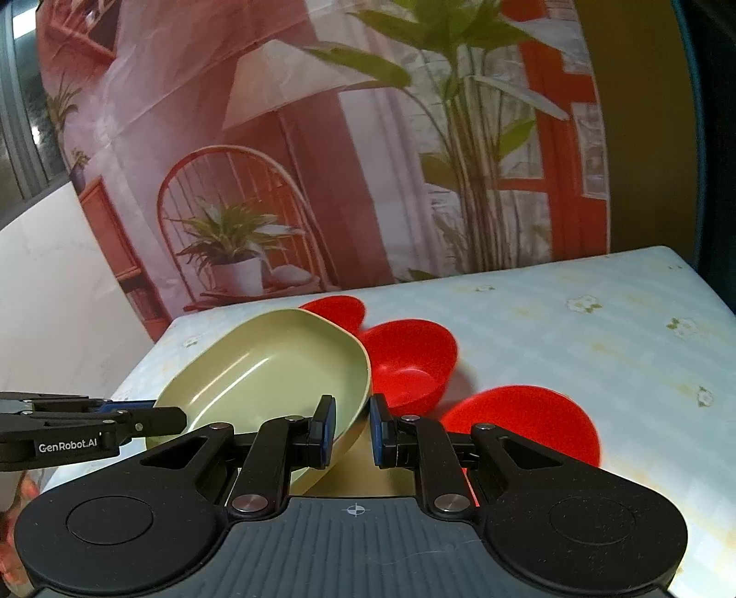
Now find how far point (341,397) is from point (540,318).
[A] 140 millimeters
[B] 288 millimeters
[B] 288 millimeters
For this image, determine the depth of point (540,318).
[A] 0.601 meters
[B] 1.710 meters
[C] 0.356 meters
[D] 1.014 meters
[C] 0.356 meters
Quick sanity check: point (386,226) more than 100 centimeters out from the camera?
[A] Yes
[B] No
[B] No
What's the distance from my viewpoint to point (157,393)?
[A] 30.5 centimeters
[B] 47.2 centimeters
[B] 47.2 centimeters
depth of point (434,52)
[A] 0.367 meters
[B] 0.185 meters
[A] 0.367 meters
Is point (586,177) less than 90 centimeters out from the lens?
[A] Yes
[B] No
[A] Yes
